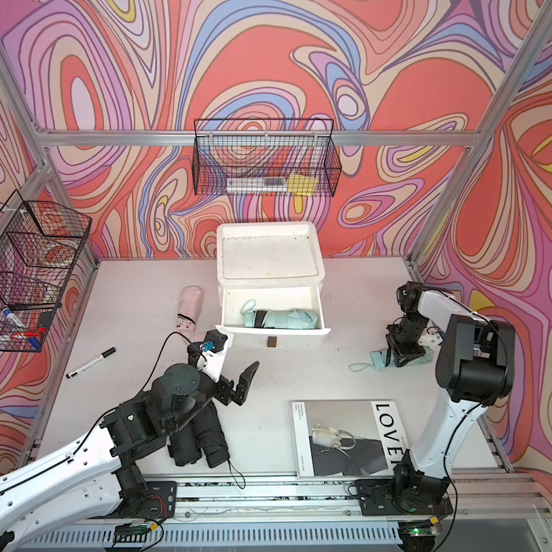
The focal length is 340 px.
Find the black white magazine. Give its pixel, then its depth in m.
(331, 439), 0.797 m
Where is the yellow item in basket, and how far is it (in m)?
(299, 183), 0.924 m
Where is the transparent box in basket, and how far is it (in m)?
(237, 185), 0.834 m
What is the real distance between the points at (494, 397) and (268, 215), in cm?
79.5
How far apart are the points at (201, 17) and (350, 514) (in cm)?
113.4
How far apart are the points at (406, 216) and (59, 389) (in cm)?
120.0
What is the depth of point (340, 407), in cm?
84.3
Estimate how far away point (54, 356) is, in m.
1.023
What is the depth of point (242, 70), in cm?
82.0
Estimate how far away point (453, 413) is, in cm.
57.3
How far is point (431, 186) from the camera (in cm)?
105.0
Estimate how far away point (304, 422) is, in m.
0.818
